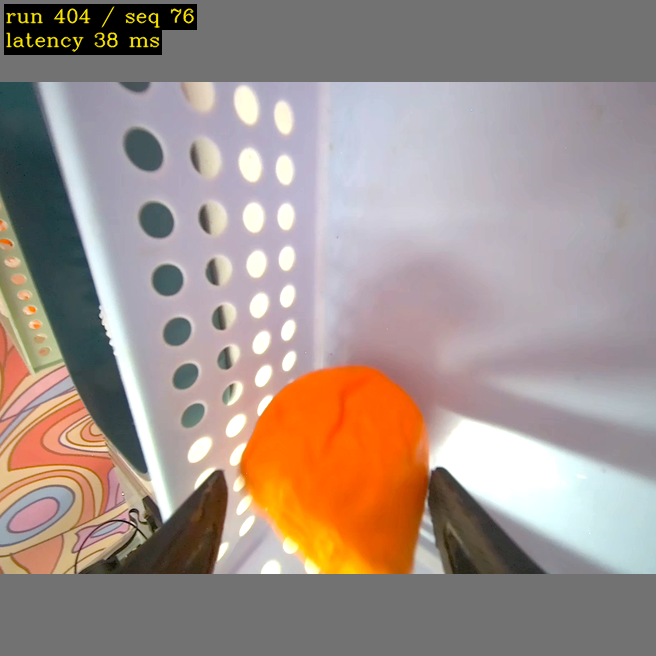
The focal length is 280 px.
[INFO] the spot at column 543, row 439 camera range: 9.2 cm
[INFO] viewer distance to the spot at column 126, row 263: 7.1 cm
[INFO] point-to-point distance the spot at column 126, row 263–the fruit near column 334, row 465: 7.5 cm
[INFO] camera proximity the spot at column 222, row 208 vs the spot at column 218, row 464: the spot at column 222, row 208
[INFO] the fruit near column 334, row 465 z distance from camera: 7.7 cm
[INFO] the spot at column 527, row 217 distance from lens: 7.8 cm
